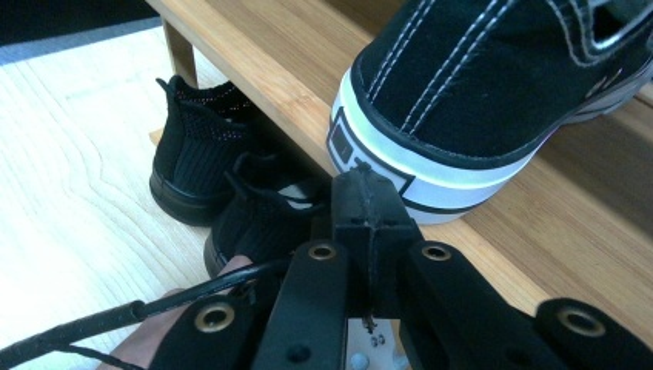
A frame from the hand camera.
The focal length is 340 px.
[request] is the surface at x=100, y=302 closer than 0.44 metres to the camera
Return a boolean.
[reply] True
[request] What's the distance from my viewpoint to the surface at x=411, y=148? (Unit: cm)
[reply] 10.5 centimetres
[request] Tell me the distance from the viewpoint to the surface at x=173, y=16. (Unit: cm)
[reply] 16.7 centimetres
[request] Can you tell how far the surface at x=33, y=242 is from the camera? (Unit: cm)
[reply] 26.9 centimetres
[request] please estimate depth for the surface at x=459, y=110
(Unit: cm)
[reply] 9.8 centimetres
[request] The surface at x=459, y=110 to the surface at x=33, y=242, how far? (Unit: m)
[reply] 0.332 metres
